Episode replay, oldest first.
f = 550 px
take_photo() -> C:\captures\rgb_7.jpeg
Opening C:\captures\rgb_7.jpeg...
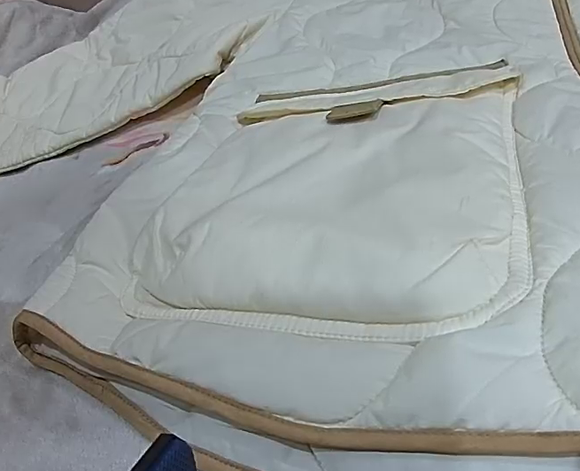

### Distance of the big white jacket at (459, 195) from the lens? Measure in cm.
19.2 centimetres

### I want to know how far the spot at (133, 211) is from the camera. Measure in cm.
26.8 centimetres

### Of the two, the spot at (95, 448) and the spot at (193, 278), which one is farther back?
The spot at (193, 278)

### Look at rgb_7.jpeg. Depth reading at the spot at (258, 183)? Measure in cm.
24.3 centimetres

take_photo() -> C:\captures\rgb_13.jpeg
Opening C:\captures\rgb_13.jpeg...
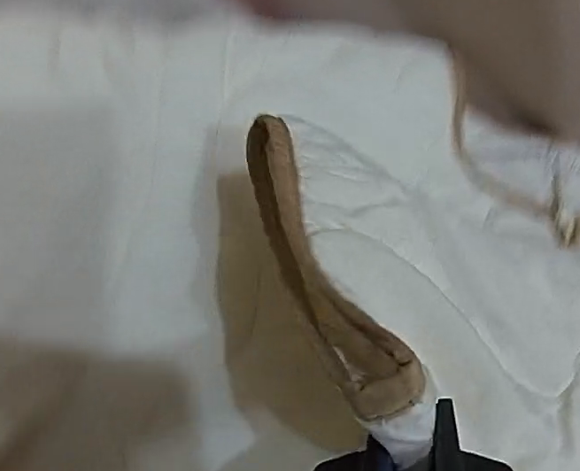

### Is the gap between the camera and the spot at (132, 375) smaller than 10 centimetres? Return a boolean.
False

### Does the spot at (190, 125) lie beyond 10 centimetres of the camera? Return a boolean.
True

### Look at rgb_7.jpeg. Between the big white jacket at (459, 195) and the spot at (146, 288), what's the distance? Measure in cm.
13.1 centimetres

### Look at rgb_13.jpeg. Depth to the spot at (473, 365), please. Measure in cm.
20.7 centimetres

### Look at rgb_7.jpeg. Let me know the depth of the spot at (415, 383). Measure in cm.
14.3 centimetres

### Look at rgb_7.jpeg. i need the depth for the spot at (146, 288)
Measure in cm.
22.1 centimetres

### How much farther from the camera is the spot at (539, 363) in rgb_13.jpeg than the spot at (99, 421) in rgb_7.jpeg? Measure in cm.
3.2 centimetres

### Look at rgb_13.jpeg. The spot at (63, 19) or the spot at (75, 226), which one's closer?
The spot at (75, 226)

